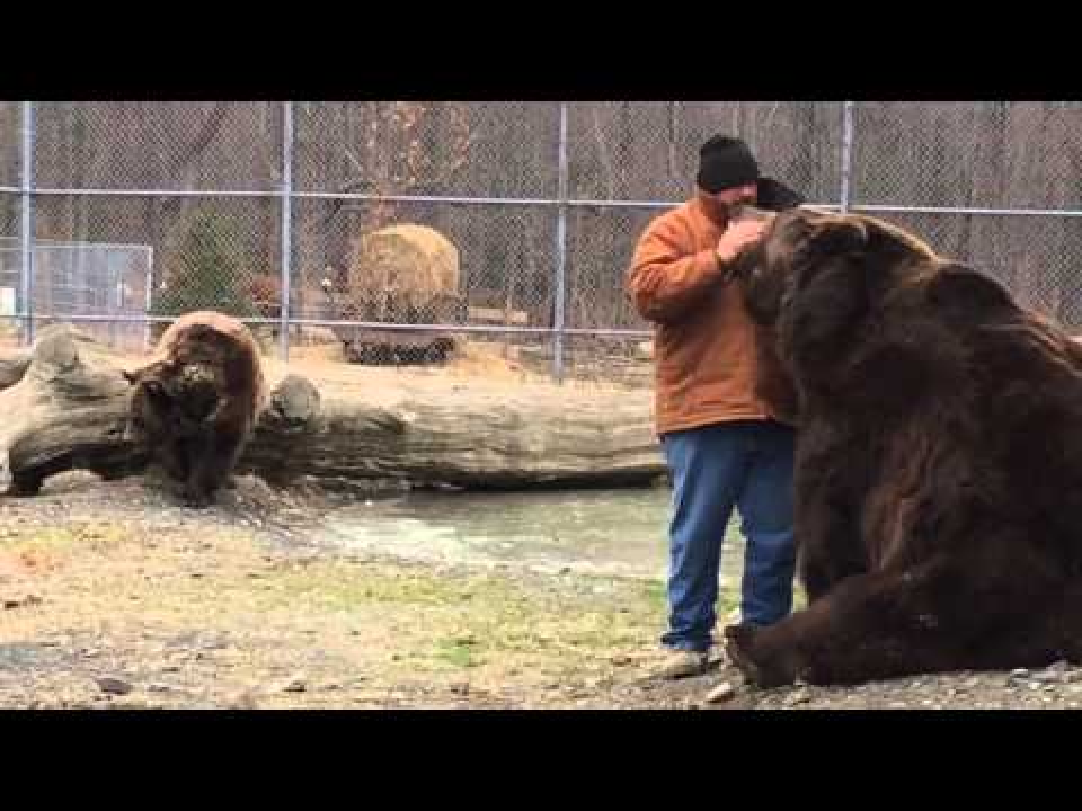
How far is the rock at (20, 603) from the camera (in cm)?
1607.0
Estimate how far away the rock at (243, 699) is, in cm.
1200.0
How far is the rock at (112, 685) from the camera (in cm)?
1236.7
